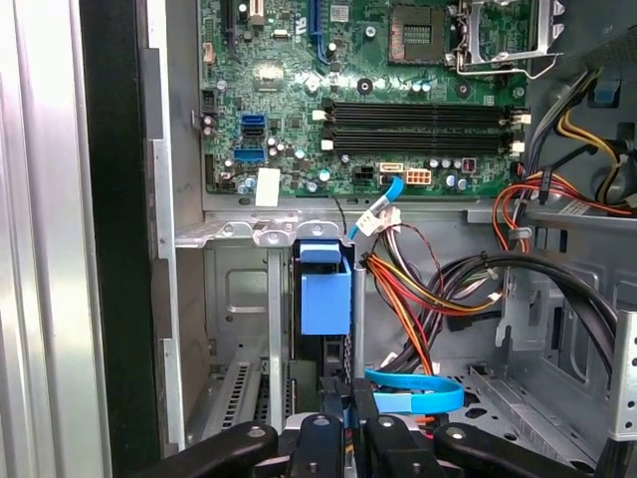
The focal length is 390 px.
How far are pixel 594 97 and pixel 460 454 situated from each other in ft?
1.074

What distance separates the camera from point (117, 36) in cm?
13.3

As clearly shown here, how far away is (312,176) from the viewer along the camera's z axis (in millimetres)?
296

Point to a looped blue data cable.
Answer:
(414, 398)

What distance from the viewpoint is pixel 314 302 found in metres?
0.165

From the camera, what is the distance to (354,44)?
28.7 centimetres

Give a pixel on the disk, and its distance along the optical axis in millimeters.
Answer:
(324,293), 164 millimeters

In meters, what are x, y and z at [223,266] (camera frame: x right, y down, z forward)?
(-0.076, 0.018, 0.315)

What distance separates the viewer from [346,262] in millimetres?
173

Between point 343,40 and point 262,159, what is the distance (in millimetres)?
106

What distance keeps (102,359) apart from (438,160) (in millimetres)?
253

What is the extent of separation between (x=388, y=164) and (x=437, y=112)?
0.175 feet

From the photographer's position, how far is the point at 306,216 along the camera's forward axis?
0.995 ft

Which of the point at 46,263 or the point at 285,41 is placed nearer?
the point at 285,41

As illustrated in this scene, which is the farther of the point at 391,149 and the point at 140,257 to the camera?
the point at 391,149

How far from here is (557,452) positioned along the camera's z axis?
222mm

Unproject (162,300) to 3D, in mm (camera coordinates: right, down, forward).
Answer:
(-60, 22, 151)

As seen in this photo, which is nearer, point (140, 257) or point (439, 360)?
point (140, 257)

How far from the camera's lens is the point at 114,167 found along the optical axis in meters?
0.138
